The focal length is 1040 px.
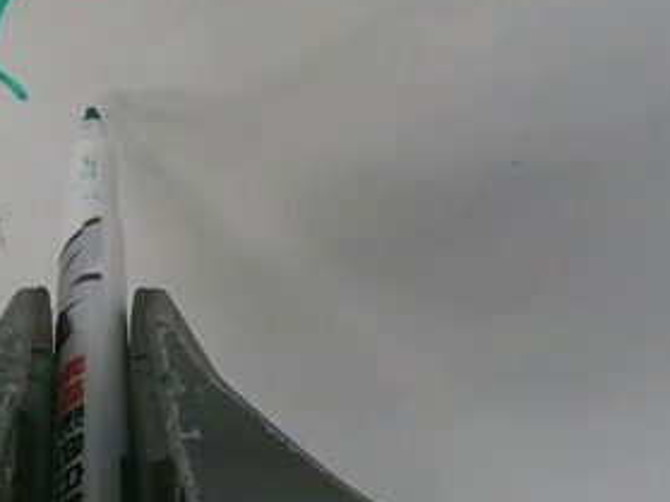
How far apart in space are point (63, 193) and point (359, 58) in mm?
76

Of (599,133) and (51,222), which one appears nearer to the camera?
(599,133)

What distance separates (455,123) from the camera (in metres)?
0.17

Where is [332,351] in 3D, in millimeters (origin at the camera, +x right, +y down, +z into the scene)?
(-2, 20, 215)

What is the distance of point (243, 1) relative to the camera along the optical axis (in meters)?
0.17

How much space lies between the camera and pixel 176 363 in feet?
0.35

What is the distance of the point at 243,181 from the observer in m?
0.20

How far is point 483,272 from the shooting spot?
0.624 ft

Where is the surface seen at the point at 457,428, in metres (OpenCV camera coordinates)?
(0.023, 0.035, 0.216)

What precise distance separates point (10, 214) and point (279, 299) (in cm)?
6.3

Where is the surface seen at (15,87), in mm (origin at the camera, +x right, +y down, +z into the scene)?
(-64, -32, 198)

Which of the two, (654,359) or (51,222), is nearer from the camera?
(654,359)

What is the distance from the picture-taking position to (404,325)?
0.20m

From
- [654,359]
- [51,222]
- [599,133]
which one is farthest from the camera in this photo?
[51,222]

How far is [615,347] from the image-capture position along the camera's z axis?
0.629 feet

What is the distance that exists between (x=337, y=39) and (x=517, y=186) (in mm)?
38

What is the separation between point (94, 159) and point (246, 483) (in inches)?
4.22

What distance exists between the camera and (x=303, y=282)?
206mm

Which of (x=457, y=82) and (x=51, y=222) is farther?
(x=51, y=222)

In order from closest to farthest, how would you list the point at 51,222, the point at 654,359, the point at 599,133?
the point at 599,133 → the point at 654,359 → the point at 51,222

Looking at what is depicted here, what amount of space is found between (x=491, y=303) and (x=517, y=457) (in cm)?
3.8

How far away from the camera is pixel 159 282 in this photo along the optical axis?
0.22 meters

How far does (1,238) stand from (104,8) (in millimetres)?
72
